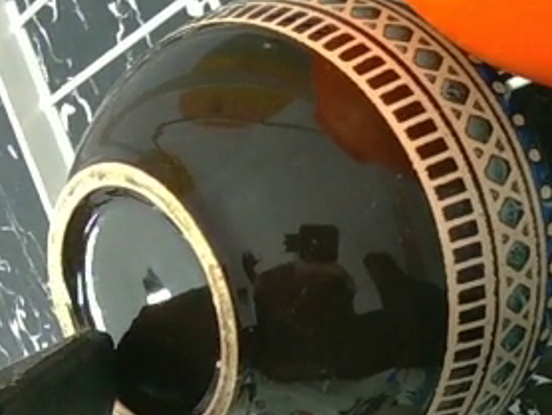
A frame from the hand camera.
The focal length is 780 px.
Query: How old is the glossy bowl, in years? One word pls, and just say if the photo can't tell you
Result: Unknown
Query: The surface at <314, 8> is how far from the dark brown bowl at pixel <322, 269>? Roughly is fine.
Result: 52 mm.
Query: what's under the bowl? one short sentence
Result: A black, white-veined surface with pale lines is under the bowl.
Query: For the surface at <78, 346> and the surface at <551, 406>, whose distance to the camera is larger?
Result: The surface at <551, 406>.
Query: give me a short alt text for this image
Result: Glossy dark bowl with a patterned rim, tipped over
